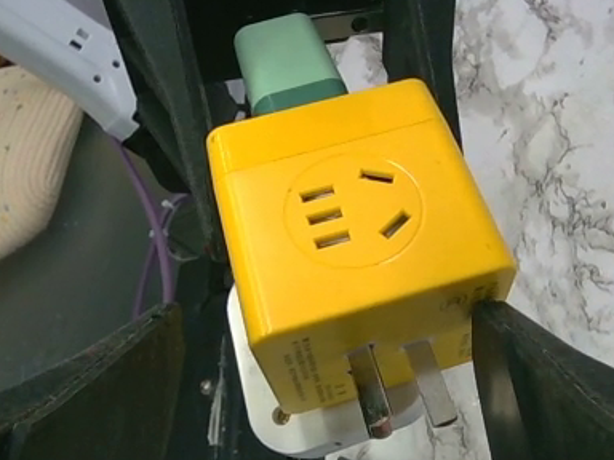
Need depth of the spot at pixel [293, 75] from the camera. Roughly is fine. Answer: Roughly 17 cm from the viewpoint.
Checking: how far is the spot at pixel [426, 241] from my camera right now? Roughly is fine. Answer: It's about 13 cm away.
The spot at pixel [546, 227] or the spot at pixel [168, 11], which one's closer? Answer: The closer one is the spot at pixel [168, 11].
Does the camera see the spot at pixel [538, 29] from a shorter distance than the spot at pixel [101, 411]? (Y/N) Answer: N.
